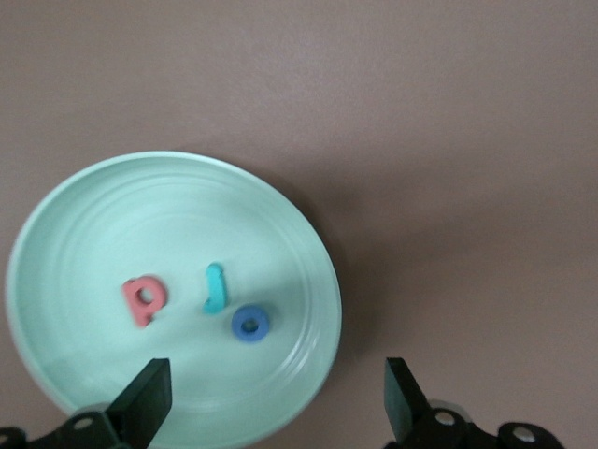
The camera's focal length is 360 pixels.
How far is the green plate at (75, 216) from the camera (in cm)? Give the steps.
Actual size ≈ 19.7 cm
Opposite edges: (18, 235), (331, 364)
Size in pixels = √((331 - 18)² + (364 - 235)²) = 339 px
Distance from the camera = focal length · actual size / size in pixels = 360 · 19.7 / 339 = 20.9 cm
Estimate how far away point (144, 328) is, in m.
0.236
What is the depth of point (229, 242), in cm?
22.3
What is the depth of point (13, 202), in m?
0.225
